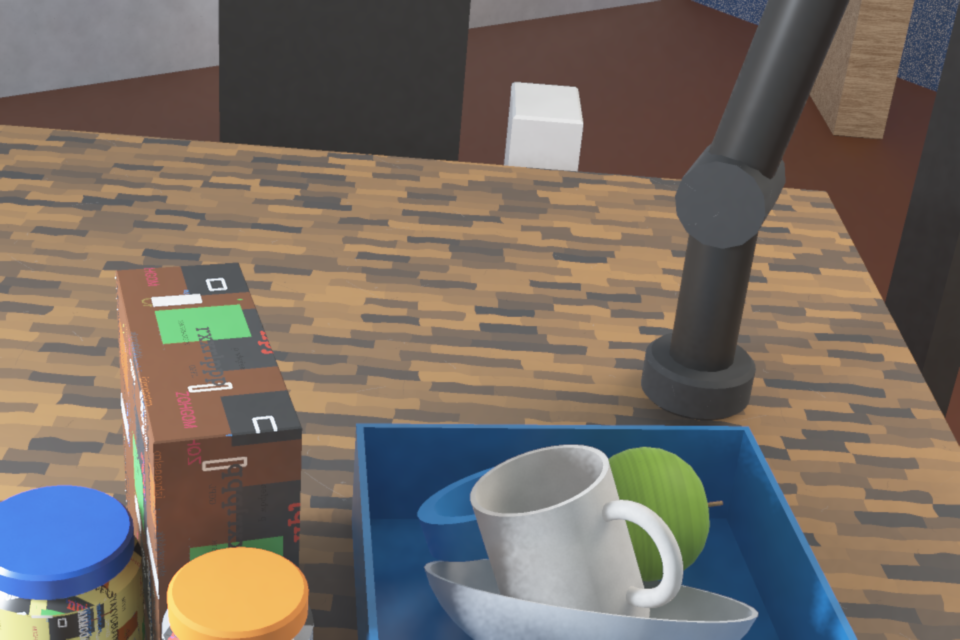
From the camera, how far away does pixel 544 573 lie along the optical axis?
2.385 ft

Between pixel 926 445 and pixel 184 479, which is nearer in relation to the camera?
pixel 184 479

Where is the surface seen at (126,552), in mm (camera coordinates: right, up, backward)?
(-174, -114, -690)

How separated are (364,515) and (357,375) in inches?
11.52

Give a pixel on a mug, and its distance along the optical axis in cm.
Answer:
[569,534], 72.0 cm

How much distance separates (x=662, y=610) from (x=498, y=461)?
0.479ft

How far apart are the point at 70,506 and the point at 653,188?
893 millimetres

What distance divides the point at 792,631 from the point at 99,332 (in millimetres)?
594

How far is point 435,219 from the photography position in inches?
53.68

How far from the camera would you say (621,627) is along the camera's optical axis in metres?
0.69

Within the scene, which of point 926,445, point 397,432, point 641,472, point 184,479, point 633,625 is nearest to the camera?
point 184,479

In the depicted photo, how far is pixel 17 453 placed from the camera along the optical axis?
3.166 feet

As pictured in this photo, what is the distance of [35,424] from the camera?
998mm

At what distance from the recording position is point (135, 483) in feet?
2.49

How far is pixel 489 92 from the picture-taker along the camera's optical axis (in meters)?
3.88

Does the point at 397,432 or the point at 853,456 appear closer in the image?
the point at 397,432

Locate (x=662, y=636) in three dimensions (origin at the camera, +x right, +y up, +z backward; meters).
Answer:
(0.091, -0.158, -0.701)

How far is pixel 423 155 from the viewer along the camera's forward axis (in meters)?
2.71
